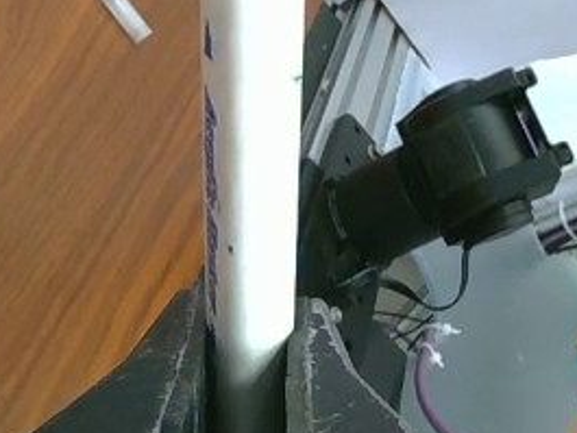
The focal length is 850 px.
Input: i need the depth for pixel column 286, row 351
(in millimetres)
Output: 125 millimetres
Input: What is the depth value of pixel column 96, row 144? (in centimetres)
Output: 42.0 centimetres
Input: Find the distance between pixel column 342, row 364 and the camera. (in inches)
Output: 4.4 inches
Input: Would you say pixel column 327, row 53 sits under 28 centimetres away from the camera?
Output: no
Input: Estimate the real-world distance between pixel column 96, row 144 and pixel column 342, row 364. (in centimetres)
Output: 32.8 centimetres
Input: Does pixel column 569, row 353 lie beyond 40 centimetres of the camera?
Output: yes
